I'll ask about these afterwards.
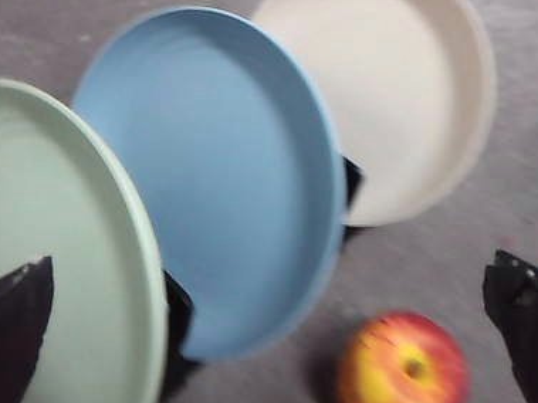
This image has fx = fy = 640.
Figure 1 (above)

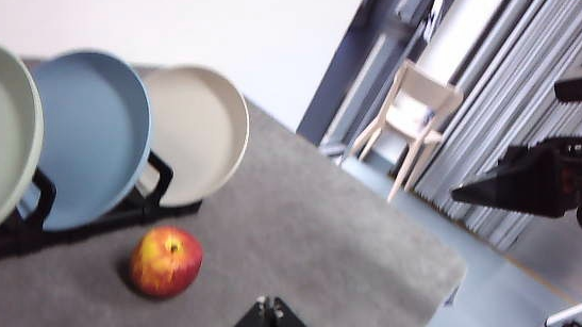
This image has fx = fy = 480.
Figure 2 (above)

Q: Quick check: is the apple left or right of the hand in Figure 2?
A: Left.
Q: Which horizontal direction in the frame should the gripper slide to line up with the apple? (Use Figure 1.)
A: Right.
